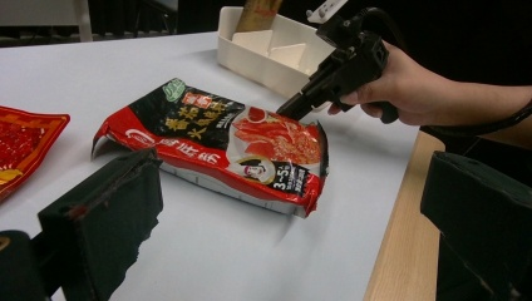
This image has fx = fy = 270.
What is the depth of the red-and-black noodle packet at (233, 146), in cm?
24.8
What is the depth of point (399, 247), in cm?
26.4
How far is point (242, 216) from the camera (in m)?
0.23
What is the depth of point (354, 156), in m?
0.35
